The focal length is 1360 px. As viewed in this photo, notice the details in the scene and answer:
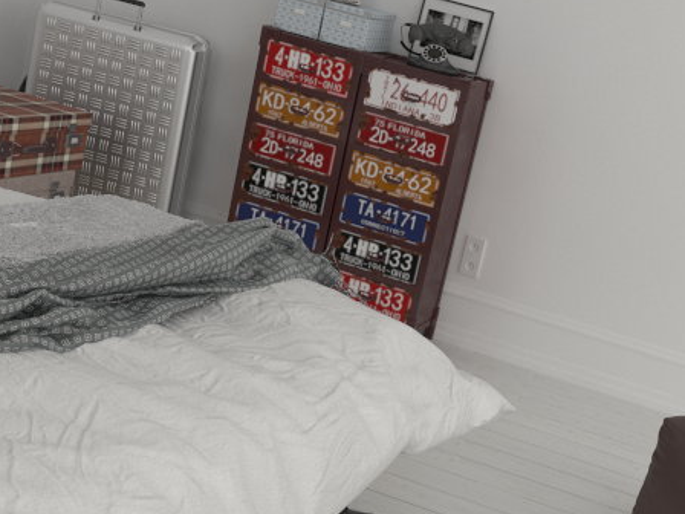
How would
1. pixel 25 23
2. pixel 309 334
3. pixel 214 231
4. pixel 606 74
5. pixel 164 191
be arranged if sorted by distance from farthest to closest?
pixel 25 23 > pixel 164 191 > pixel 606 74 > pixel 214 231 > pixel 309 334

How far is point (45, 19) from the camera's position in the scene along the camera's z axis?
4911 mm

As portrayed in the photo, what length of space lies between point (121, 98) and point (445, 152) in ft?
3.95

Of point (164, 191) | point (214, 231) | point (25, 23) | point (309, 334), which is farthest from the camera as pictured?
point (25, 23)

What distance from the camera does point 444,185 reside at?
14.7 feet

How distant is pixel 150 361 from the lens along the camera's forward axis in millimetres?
2421

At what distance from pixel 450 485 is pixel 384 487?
0.66 feet

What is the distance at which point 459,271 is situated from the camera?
4.80m

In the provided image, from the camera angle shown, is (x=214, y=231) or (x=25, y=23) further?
(x=25, y=23)

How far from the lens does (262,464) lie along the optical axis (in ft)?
7.34

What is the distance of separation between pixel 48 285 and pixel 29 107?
207 cm

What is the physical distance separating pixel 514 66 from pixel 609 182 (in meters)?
0.51

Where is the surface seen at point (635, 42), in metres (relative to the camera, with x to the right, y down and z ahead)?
(0.97, -0.71, 4.47)

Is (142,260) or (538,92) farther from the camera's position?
(538,92)

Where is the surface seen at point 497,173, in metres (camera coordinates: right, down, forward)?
(0.54, -0.29, 4.71)

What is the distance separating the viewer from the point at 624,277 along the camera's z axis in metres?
4.59

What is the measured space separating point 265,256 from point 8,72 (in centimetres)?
257

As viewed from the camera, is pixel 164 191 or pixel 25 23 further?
pixel 25 23

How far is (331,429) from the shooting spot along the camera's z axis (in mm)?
2459

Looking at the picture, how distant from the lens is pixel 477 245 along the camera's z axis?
4.77m

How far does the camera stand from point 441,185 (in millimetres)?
4498

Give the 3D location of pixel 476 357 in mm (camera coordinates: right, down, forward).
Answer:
(470, 351, 4741)

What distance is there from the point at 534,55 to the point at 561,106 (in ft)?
0.63
